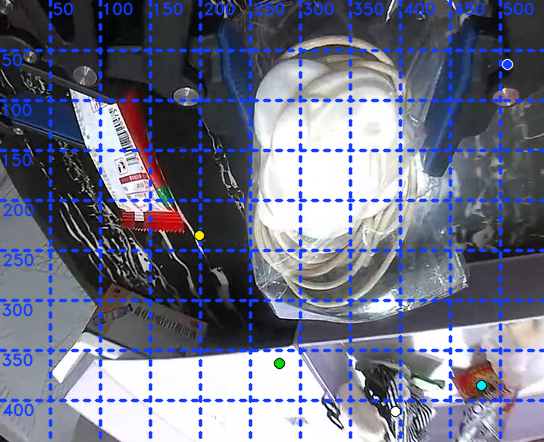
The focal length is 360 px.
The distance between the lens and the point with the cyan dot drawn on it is 26.4 centimetres.
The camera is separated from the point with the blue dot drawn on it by 6.1 centimetres.
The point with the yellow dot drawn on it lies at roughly 28.4 centimetres from the camera.
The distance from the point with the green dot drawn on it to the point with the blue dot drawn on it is 23.9 centimetres.
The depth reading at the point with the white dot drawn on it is 24.1 centimetres.
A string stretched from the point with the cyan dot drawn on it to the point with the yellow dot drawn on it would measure 28.0 centimetres.
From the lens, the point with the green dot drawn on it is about 25.0 centimetres away.
